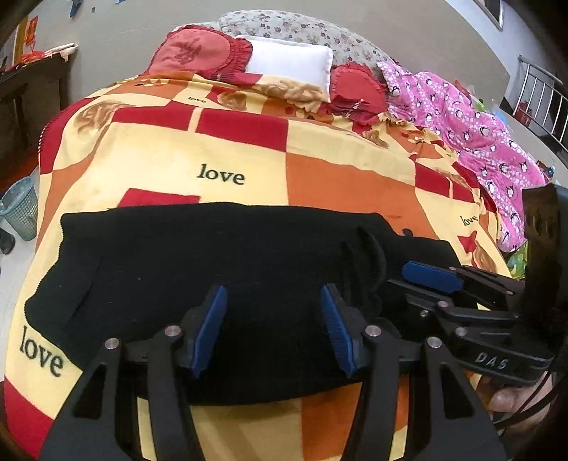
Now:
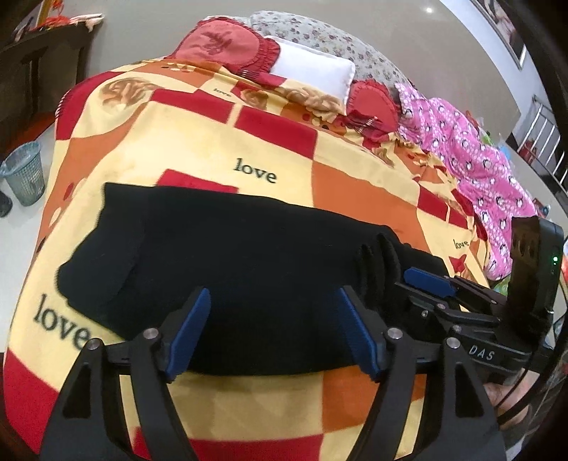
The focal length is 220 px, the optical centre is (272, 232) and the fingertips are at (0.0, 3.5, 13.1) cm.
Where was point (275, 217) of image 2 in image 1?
[235, 222]
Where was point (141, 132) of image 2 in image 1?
[104, 155]
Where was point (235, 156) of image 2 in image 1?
[199, 162]
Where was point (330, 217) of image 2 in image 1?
[305, 212]
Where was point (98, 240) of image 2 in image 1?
[59, 272]
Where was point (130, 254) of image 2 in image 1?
[83, 282]
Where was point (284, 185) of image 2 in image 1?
[253, 185]
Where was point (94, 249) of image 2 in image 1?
[56, 281]
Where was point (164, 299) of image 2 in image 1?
[119, 323]
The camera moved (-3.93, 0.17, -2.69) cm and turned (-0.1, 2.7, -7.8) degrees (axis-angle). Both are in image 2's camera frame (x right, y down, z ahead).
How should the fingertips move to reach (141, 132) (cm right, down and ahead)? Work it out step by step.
Match in image 1: (104, 155)
Lens distortion: too large to triangulate
Estimated depth: about 22.2 cm
Right of the camera: about -16.7 cm
Down from the camera: about -12.8 cm
From the fingertips = (right, down, depth) - fingertips = (-16.7, -12.8, 22.2) - (0.0, 3.5, 13.1) = (-16.7, -16.3, 9.1) cm
Would closing now pinch that exact spot? no
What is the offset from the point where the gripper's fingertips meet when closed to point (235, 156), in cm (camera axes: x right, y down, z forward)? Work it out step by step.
Match in image 1: (199, 162)
Lens distortion: too large to triangulate
Estimated depth: about 26.3 cm
Right of the camera: about -4.7 cm
Down from the camera: about -9.6 cm
From the fingertips = (right, down, depth) - fingertips = (-4.7, -9.6, 26.3) - (0.0, 3.5, 13.1) = (-4.7, -13.1, 13.2) cm
Would closing now pinch that exact spot? no
